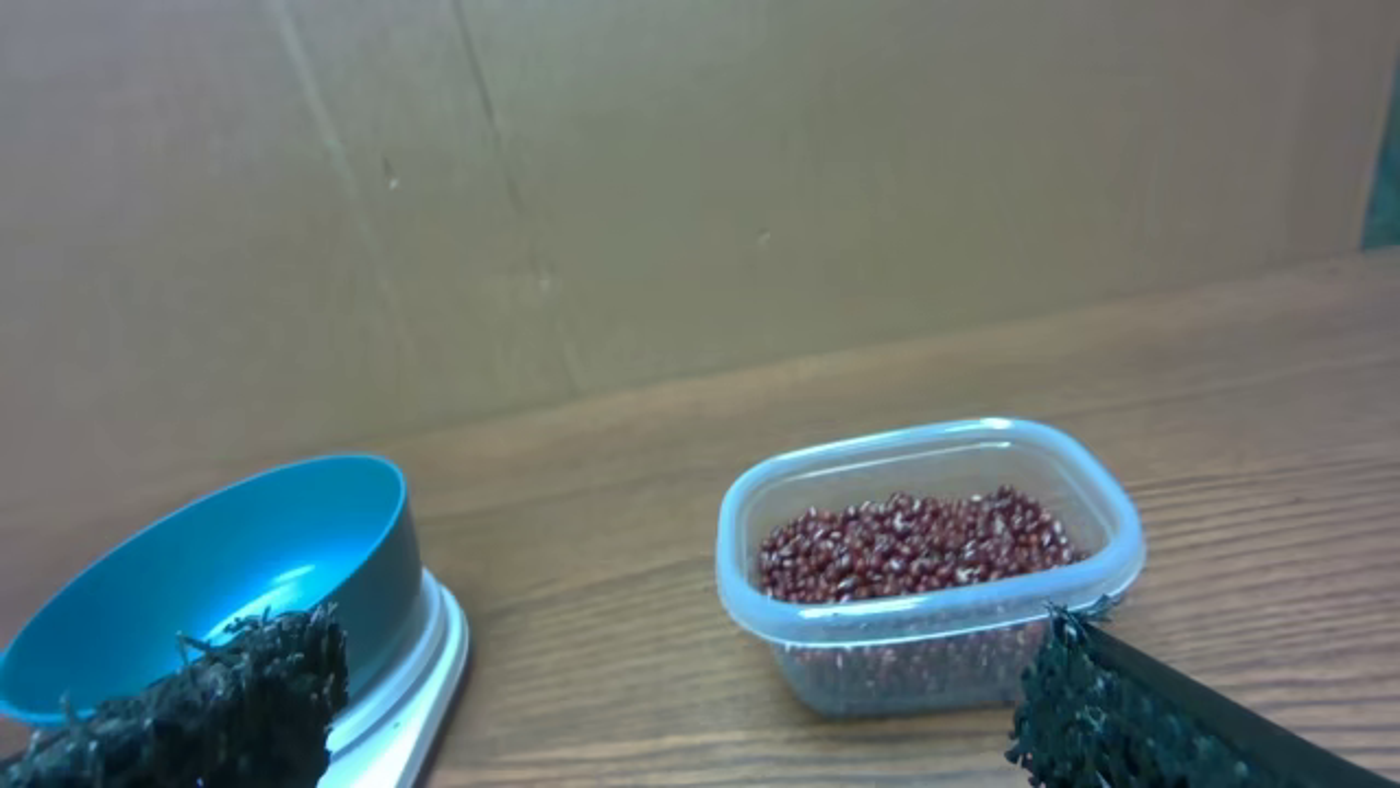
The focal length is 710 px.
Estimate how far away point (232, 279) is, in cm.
62.0
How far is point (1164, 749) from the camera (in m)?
0.07
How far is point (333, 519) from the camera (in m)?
0.39
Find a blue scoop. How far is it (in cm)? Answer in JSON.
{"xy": [298, 539], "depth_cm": 39.6}
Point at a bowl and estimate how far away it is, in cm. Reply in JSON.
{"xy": [922, 653], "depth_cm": 26.0}
